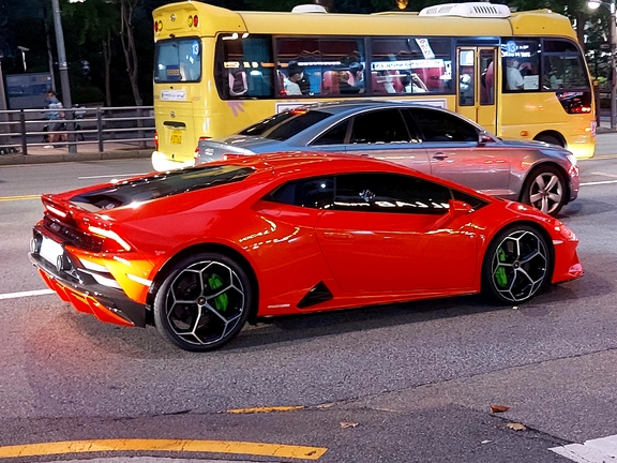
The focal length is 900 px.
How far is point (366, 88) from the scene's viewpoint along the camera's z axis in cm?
1603

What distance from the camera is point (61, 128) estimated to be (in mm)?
25729

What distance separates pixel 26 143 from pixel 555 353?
18.0 metres

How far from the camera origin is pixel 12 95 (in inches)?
1263

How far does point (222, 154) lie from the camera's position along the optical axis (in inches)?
406

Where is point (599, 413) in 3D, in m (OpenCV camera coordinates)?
(1.65, 1.03, 5.08)

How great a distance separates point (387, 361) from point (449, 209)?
1573 millimetres

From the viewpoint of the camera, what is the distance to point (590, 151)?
16.9 metres

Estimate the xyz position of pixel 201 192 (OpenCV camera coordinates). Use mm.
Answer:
(-771, -283, 6491)

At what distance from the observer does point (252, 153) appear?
32.4 ft

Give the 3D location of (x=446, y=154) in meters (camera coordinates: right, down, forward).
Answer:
(1.66, -0.92, 10.82)

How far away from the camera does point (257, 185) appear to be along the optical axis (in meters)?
6.57

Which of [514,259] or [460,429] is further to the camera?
[514,259]

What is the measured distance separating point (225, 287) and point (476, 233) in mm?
2151

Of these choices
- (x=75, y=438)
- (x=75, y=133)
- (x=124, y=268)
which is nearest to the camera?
(x=75, y=438)

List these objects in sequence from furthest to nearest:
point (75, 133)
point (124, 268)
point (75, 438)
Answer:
point (75, 133), point (124, 268), point (75, 438)

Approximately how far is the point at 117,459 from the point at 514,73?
1404cm

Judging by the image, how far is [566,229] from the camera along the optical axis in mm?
7726

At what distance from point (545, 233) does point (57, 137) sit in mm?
19287

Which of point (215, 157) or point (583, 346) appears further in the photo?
point (215, 157)

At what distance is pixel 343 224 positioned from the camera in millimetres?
6671

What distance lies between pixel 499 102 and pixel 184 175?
10903 millimetres

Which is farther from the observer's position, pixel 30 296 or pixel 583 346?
pixel 30 296
